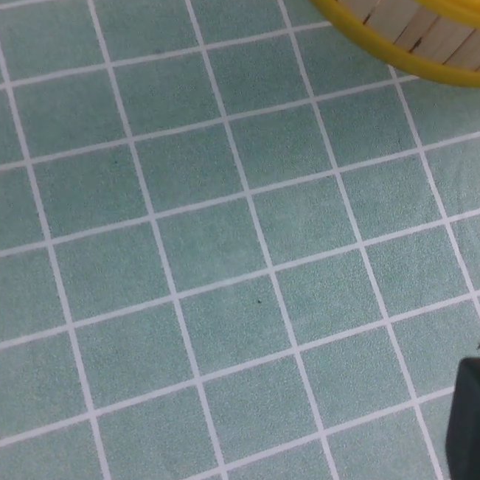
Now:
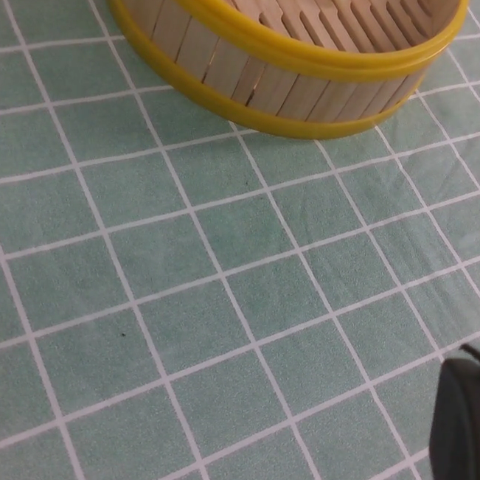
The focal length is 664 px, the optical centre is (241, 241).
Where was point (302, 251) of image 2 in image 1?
[450, 222]
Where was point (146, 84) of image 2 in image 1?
[303, 21]
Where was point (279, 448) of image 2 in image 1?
[400, 427]
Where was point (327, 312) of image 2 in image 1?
[468, 291]
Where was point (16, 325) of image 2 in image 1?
[163, 285]
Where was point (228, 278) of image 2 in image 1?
[368, 248]
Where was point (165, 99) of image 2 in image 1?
[322, 39]
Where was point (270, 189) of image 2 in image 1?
[424, 149]
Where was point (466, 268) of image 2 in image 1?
out of view
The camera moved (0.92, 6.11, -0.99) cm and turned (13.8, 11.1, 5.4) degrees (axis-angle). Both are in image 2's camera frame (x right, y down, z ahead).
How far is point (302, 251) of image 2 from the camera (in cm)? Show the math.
Match in image 1: (450, 222)
Lens distortion: small
Corrected for the turn = (450, 222) rotated by (-13.8, -11.1, -5.4) degrees = (322, 368)
Parallax in y = 368 - 251 = 117 px
Pixels from centre = 368 - 241 = 127 px
Depth = (focal length · move down - pixels from centre · move ahead) / parallax = (664 · 6.11 - 127 · (-0.99)) / 117 = (4057.04 - (-125.73)) / 117 = 4182.77 / 117 = 35.8 cm
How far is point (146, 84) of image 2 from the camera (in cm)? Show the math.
Match in image 1: (303, 21)
Lens distortion: small
Corrected for the turn = (303, 21) rotated by (-13.8, -11.1, -5.4) degrees = (161, 190)
Parallax in y = 190 - 84 = 106 px
Pixels from centre = 190 - 241 = -51 px
Depth = (focal length · move down - pixels from centre · move ahead) / parallax = (664 · 6.11 - (-51) · (-0.99)) / 106 = (4057.04 - 50.49) / 106 = 4006.55 / 106 = 37.8 cm
